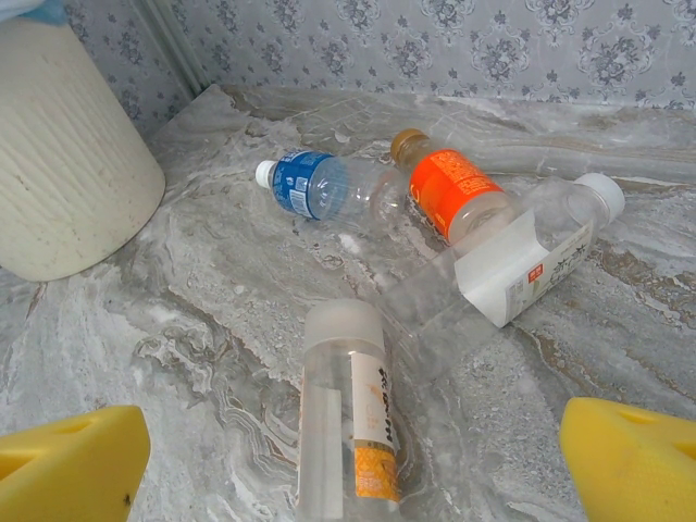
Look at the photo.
<question>To approach the white cap at <334, 320> from the side facing the orange-label bottle at <446, 179>, do I come in from the right or left, in the camera view?</question>
<answer>Right.</answer>
<question>If someone said the camera shows the orange-label bottle at <446, 179> on the gripper's right, would you agree or disagree?</question>
<answer>Agree.</answer>
<question>If a robot cleared objects in order of distance from the camera, nearest first, would the orange-label bottle at <446, 179> be cleared before the white-capped bottle at <346, 473>?</question>
<answer>No.</answer>
<question>If a background remover erased everything farther away than the nearer of the white-capped bottle at <346, 473> and the orange-label bottle at <446, 179>, would the white-capped bottle at <346, 473> be erased?</question>
<answer>No.</answer>
